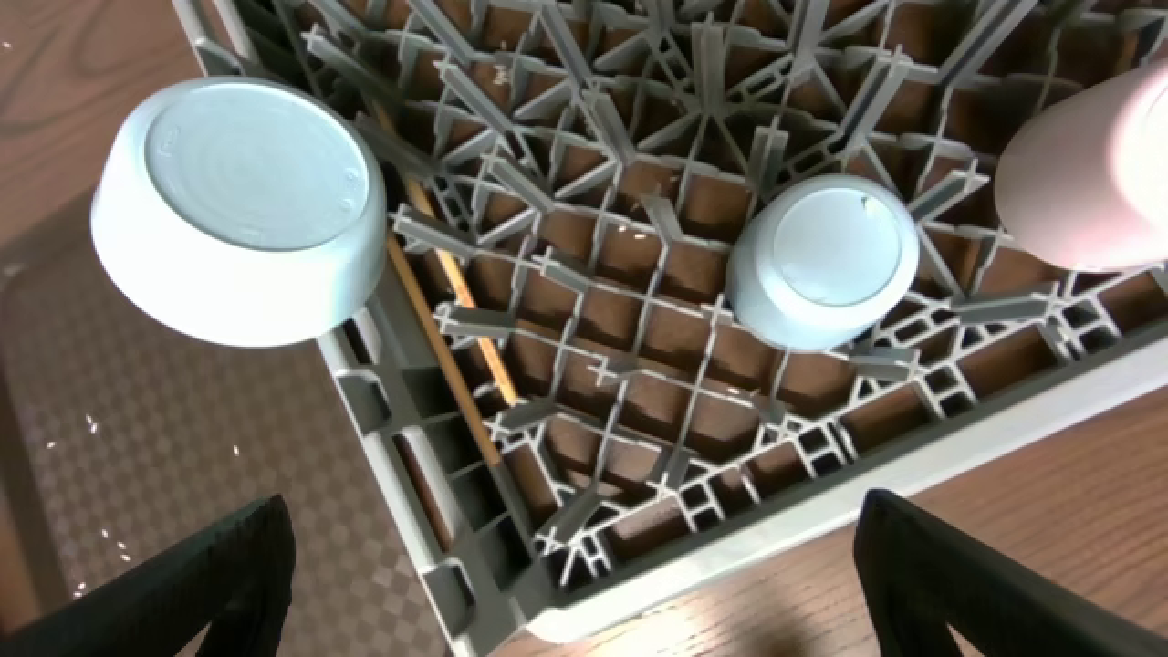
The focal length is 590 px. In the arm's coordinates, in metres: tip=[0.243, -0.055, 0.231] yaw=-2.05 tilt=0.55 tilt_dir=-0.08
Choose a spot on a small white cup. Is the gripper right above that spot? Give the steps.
Small white cup: at (822, 271)
Where the gripper would land: (680, 421)
Offset right in the picture ≈ 0.058 m
Offset up in the picture ≈ 0.064 m
Picture right, in the arm's axes = (cos(yaw), sin(yaw)) = (cos(-2.05), sin(-2.05)) = (-0.461, -0.887)
Picture up, in the arm's axes = (-sin(yaw), cos(yaw)) = (0.887, -0.461)
Move = offset right × picture right + offset up × picture up = 0.058 × (-0.461, -0.887) + 0.064 × (0.887, -0.461) = (0.030, -0.081) m
Target = tip + move = (0.243, -0.055) + (0.030, -0.081) = (0.273, -0.136) m
Length of the move = √(0.030² + (-0.081)²) = 0.086 m
Lined up (within 0.02 m)? 0.086 ≥ 0.02, so no
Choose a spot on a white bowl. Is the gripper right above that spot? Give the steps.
White bowl: at (238, 221)
Where the gripper would land: (680, 421)
Offset right in the picture ≈ -0.155 m
Offset up in the picture ≈ 0.083 m
Picture right, in the arm's axes = (cos(yaw), sin(yaw)) = (cos(-2.05), sin(-2.05)) = (-0.461, -0.887)
Picture up, in the arm's axes = (-sin(yaw), cos(yaw)) = (0.887, -0.461)
Move = offset right × picture right + offset up × picture up = -0.155 × (-0.461, -0.887) + 0.083 × (0.887, -0.461) = (0.145, 0.099) m
Target = tip + move = (0.243, -0.055) + (0.145, 0.099) = (0.388, 0.044) m
Length of the move = √(0.145² + 0.099²) = 0.176 m
Lined up (within 0.02 m)? 0.176 ≥ 0.02, so no
